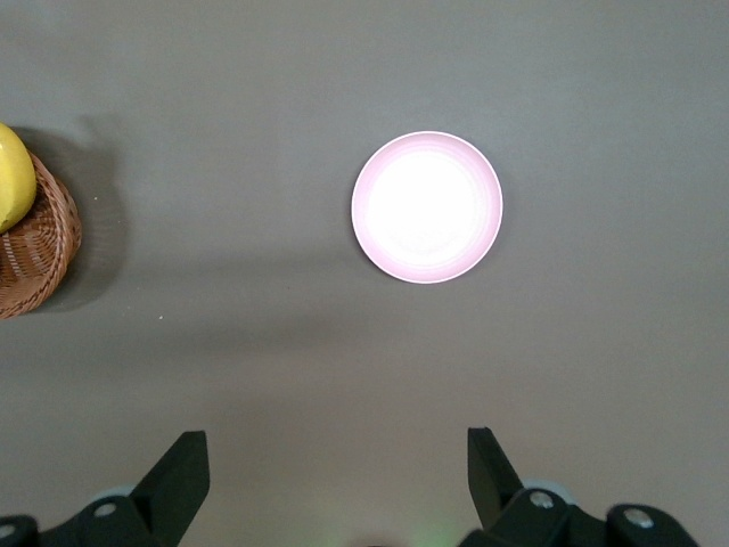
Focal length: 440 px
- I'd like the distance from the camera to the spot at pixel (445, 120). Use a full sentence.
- In this image, the depth of the spot at pixel (445, 120) is roughly 57.4 centimeters.
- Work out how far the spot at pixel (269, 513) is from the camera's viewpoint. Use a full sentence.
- From the lens, the spot at pixel (269, 513) is about 67.1 centimeters away.
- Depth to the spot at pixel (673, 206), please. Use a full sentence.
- The spot at pixel (673, 206) lies at roughly 58.8 centimeters from the camera.
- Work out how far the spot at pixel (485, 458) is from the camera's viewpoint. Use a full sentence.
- The spot at pixel (485, 458) sits 12.5 centimeters from the camera.
